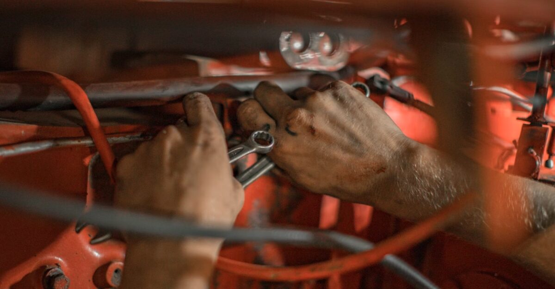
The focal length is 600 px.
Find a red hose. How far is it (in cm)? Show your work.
Position in the image: (351, 259)
Endpoints: (218, 268), (475, 197)
Apparent size = sqrt((475 - 218)^2 + (268 - 197)^2) = 267 px
True size: about 17.1 cm
Distance from the camera = focal length * true size / apparent size = 600 * 17.1 / 267 = 38.4 cm
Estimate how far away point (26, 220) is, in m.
0.406
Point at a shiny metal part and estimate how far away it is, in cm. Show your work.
Position in the image: (314, 50)
Endpoints: (280, 47), (349, 54)
Apparent size = sqrt((349 - 280)^2 + (54 - 47)^2) = 69 px
True size: about 6.4 cm
Distance from the camera = focal length * true size / apparent size = 600 * 6.4 / 69 = 55.7 cm
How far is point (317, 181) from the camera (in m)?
0.453
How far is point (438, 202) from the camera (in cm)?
44.7
